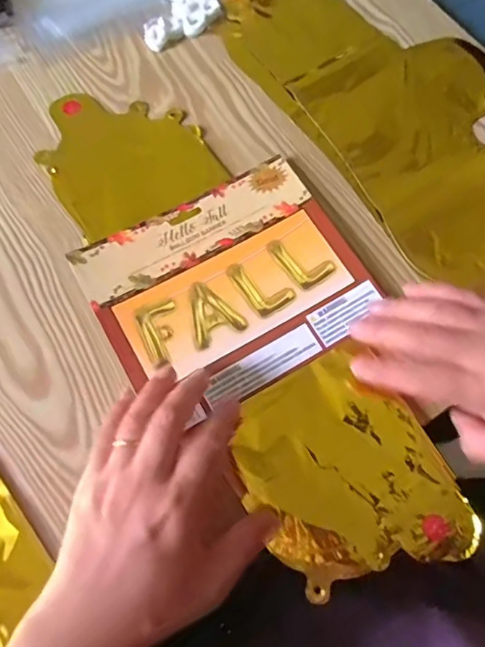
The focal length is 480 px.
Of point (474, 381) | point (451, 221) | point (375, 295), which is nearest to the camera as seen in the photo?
point (474, 381)

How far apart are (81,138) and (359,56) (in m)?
0.28

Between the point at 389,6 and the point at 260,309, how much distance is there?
35.8 cm

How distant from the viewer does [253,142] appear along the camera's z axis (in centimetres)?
41.4

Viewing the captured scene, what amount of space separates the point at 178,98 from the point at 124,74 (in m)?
0.06

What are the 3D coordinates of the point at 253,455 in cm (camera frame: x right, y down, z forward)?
(0.7, 8.7, 32.4)

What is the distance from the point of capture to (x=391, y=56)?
17.90 inches

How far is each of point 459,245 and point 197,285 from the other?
0.22m

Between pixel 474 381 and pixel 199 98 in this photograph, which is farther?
pixel 199 98

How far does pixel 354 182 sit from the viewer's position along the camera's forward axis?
40.4 centimetres

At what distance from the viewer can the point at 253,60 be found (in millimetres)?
454

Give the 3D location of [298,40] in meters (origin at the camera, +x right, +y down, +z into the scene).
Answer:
(0.056, -0.282, 0.471)

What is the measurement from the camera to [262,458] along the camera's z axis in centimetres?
32.4

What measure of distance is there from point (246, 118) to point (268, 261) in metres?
0.15

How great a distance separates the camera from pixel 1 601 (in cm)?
29.6

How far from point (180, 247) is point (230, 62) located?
20.3cm

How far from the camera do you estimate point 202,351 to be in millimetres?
349

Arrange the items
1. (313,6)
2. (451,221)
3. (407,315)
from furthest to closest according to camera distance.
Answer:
(313,6) → (451,221) → (407,315)

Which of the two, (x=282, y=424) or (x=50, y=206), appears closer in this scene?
(x=282, y=424)

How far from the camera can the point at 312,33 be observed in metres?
0.47

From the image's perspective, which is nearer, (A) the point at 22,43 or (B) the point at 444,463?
(B) the point at 444,463

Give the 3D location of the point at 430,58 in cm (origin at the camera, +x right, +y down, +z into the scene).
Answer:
(18.0, -25.4, 44.9)

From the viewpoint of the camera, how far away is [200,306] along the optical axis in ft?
1.19
